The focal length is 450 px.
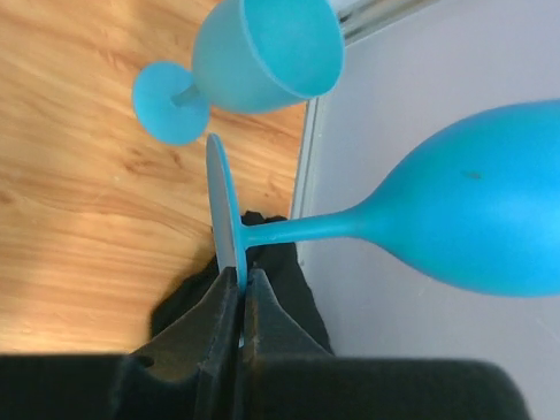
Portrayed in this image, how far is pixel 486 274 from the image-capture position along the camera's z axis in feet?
0.528

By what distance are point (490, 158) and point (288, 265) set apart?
0.858 feet

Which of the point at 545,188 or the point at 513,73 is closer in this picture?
the point at 545,188

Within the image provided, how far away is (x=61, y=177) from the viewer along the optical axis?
0.333 m

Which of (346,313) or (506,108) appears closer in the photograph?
(506,108)

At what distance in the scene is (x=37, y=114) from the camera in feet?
1.070

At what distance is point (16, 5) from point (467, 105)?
39.0cm

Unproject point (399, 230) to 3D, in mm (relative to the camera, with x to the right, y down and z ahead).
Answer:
(43, 8, 163)

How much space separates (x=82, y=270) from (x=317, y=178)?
0.311 metres

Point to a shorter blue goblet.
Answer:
(261, 45)

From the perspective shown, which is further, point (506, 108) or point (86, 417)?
point (506, 108)

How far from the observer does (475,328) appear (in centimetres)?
36.7

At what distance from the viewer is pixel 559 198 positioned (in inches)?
5.83

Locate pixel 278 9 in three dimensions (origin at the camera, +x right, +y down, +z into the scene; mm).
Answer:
(-1, -134, 302)

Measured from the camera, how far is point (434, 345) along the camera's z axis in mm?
389

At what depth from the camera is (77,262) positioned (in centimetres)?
33.4

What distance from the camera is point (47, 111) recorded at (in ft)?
1.084

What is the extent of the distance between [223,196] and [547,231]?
0.108 metres
